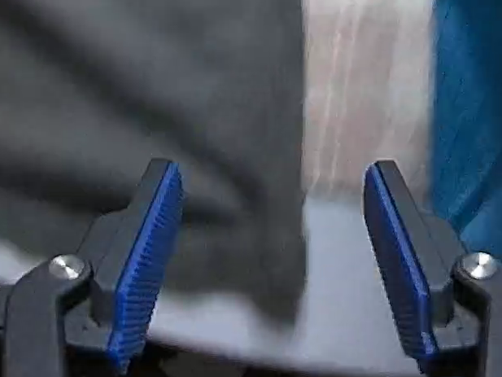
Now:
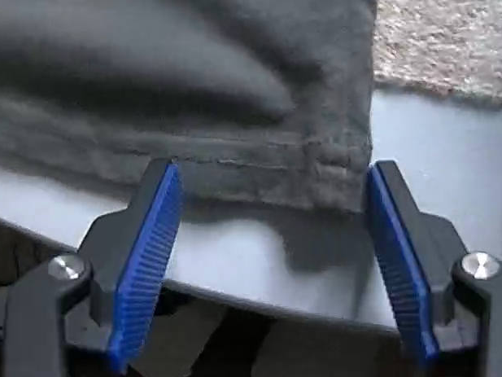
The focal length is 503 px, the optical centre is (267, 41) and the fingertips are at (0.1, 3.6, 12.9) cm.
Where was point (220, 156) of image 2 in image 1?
[195, 246]
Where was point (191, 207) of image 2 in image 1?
[180, 284]
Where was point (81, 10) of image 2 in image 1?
[77, 134]
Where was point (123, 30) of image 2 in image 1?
[111, 151]
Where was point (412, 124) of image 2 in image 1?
[339, 223]
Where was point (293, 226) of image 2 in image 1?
[257, 298]
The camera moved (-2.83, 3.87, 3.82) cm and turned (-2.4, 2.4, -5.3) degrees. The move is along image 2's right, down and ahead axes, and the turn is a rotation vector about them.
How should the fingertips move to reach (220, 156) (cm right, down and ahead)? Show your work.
Match in image 1: (195, 246)
Lens distortion: too large to triangulate
Depth ≈ 14.0 cm
Right of the camera = (x - centre x) * depth / focal length = (220 - 267) * 14.0 / 503 = -1.3 cm
Down from the camera = (y - centre y) * depth / focal length = (156 - 41) * 14.0 / 503 = 3.2 cm
Offset = (right, down, depth) - fingertips = (-1.3, 3.2, 14.0) - (0.1, 3.6, 12.9) = (-1.4, -0.4, 1.1) cm
Between the fingers? maybe
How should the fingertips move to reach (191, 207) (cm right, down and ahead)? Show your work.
Match in image 1: (180, 284)
Lens distortion: too large to triangulate
Depth ≈ 14.8 cm
Right of the camera ≈ -2.3 cm
Down from the camera ≈ 5.1 cm
Offset = (right, down, depth) - fingertips = (-2.3, 5.1, 14.8) - (0.1, 3.6, 12.9) = (-2.4, 1.5, 1.9) cm
Between the fingers? no
